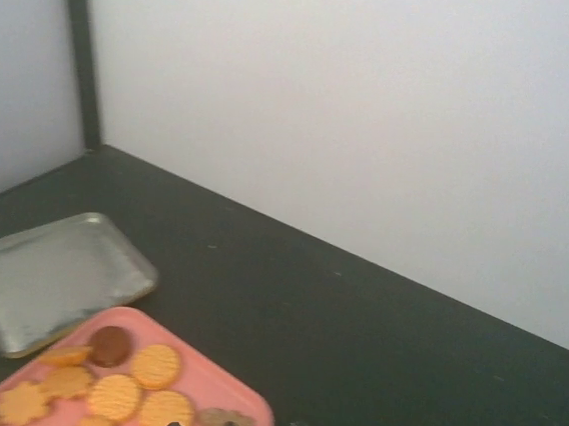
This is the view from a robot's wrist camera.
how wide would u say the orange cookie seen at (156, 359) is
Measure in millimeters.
46 mm.
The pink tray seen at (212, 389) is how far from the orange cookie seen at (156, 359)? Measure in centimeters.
6.2 cm.
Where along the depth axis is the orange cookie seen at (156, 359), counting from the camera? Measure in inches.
16.8 in.
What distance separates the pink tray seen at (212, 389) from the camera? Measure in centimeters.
41.6 cm.
